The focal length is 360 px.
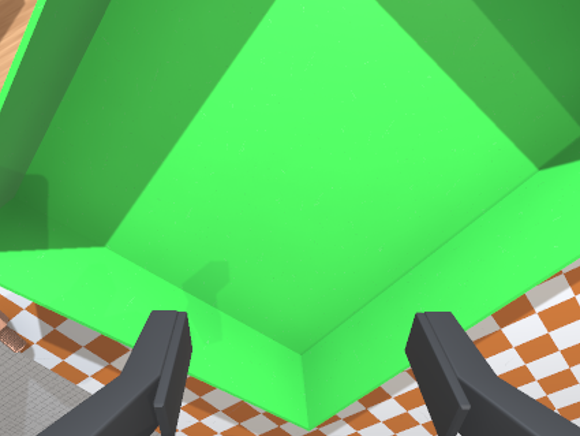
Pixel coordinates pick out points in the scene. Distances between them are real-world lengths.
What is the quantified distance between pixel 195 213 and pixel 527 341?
0.264 m

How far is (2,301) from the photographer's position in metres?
0.243

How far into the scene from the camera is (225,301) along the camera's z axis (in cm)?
24.8

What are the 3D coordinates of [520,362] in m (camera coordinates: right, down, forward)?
(0.180, 0.114, 0.303)

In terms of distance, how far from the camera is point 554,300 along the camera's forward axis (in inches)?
10.54

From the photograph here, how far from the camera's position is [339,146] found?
7.64 inches

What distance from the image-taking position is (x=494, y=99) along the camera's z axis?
0.186m

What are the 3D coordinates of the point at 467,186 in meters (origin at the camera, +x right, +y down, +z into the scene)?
(0.099, -0.018, 0.211)

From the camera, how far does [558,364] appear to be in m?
0.306

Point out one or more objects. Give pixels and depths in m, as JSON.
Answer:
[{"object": "bolt", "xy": [0, 330], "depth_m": 0.241}, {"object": "bin", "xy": [325, 153], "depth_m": 0.195}]

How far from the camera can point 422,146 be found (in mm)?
197

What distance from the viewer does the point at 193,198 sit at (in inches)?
8.06

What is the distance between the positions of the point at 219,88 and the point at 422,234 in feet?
0.480
